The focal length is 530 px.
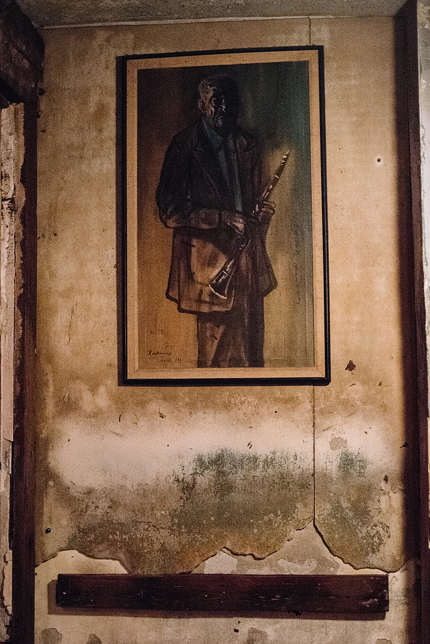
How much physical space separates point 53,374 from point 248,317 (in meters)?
0.98

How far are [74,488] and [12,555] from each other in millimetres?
376

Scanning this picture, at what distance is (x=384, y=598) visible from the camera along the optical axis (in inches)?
91.0

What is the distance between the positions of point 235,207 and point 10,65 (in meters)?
1.16

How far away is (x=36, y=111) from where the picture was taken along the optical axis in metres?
2.60

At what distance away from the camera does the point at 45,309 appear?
8.50ft

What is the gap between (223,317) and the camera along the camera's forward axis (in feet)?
8.14

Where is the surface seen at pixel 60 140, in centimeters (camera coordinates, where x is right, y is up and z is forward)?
(-76, 89, 263)

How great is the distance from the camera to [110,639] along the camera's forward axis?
2393mm

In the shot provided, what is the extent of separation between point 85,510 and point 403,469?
1.49 m

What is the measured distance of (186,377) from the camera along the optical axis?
2466 millimetres

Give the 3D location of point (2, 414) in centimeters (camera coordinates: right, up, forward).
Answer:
(-96, -42, 239)

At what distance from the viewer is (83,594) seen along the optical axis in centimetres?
239

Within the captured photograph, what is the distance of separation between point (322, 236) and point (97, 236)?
1072 millimetres

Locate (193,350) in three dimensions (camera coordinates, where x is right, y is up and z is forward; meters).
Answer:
(-0.10, -0.14, 2.48)

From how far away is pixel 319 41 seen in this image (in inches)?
101

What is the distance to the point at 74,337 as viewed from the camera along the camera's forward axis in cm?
257

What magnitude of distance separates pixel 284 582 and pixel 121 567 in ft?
2.46
